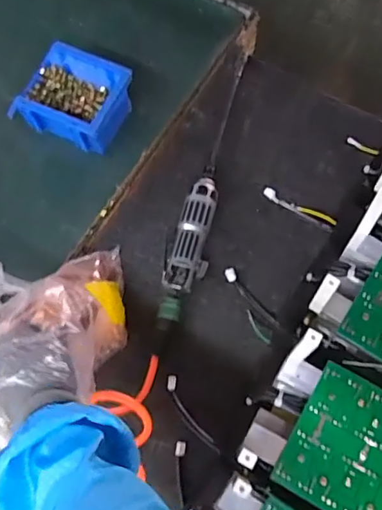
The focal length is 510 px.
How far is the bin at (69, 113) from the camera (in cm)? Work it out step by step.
Edge pixels: (30, 78), (126, 119)
True size ≈ 14.3 cm
Size in the image = √((126 − 30)² + (119 − 78)²) = 104 px
Distance = focal length × true size ÷ size in the image = 510 × 14.3 ÷ 104 = 70.1 cm
